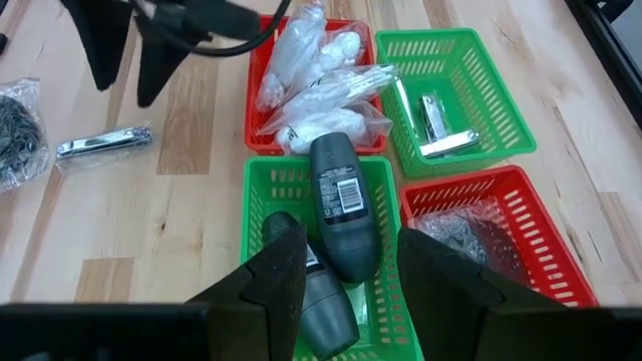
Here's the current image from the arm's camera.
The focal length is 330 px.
Does the green basket at column 439, row 58 need to be pushed right or left to be horizontally centred in the photo?
Answer:
Left.
If only the red basket at column 503, row 184 can move, must it move right to line up with the gripper? Write 1 for yes and 0 for no.
Answer:
0
Relative to where the green basket at column 439, row 58 is in the frame, is the red basket at column 503, row 184 up or down?
Answer:
Down.
